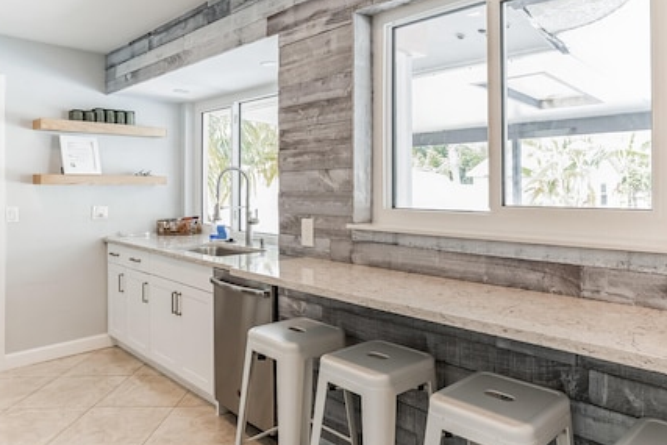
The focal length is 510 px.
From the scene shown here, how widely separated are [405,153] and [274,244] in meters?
1.71

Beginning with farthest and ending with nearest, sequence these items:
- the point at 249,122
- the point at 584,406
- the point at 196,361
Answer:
the point at 249,122, the point at 196,361, the point at 584,406

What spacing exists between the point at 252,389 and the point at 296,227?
0.84 m

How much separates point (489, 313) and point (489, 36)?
3.38 ft

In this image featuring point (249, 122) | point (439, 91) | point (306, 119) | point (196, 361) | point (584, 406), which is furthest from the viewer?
point (249, 122)

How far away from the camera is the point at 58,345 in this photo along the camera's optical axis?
13.5ft

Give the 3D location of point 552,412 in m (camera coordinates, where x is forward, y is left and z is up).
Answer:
(1.30, -0.57, -0.49)

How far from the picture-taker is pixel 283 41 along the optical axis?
8.51 ft

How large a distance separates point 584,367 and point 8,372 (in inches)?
153

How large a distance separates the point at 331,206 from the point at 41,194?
2.68 metres

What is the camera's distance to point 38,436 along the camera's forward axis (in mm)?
2886

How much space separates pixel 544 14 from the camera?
1693 mm

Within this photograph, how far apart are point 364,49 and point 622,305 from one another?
147 centimetres

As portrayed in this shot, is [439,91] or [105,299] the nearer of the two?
[439,91]

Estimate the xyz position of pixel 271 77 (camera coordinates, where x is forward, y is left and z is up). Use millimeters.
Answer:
(3550, 420, 1003)

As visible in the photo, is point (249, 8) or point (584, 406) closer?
point (584, 406)

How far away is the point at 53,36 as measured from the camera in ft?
12.5

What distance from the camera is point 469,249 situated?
1.81m

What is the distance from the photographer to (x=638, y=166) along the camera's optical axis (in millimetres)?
1461

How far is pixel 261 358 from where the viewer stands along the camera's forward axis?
2605 mm

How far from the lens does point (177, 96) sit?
432 cm

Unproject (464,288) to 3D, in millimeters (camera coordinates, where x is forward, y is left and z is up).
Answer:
(1699, -444, -219)

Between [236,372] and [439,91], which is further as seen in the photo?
[236,372]
